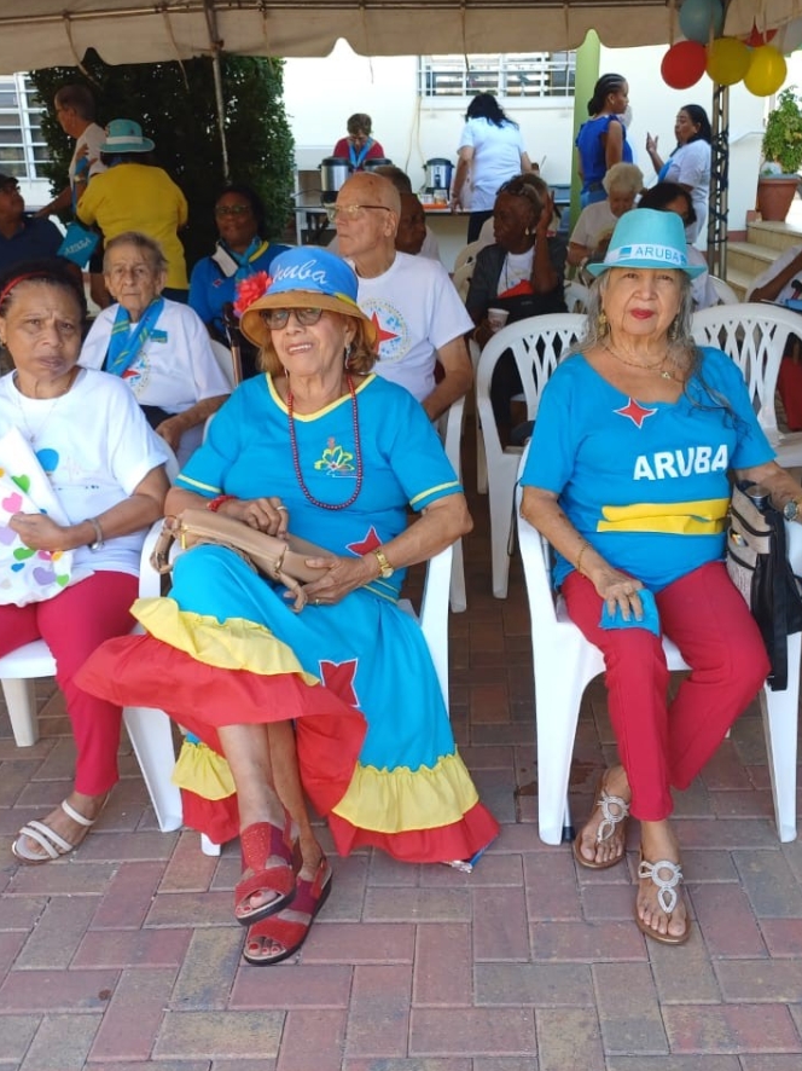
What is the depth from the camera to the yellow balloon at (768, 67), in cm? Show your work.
Opposite edges: (765, 44), (765, 97)
Physical size parallel to the image plane ≈ 26.7 cm
Size in the image = 97 − 44 = 53 px
Focal length ≈ 1040 px
Depth = focal length × physical size ÷ size in the image = 1040 × 26.7 ÷ 53 = 523.9 cm
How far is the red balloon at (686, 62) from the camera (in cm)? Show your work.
Opposite edges: (683, 39), (682, 90)
Physical size parallel to the image plane ≈ 26.0 cm
Size in the image = √((683 − 682)² + (90 − 39)²) = 51 px
Depth = focal length × physical size ÷ size in the image = 1040 × 26.0 ÷ 51 = 530.2 cm
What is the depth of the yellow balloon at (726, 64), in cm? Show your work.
Opposite edges: (728, 36), (728, 86)
Physical size parallel to the image plane ≈ 24.6 cm
Size in the image = 86 − 36 = 50 px
Depth = focal length × physical size ÷ size in the image = 1040 × 24.6 ÷ 50 = 511.7 cm
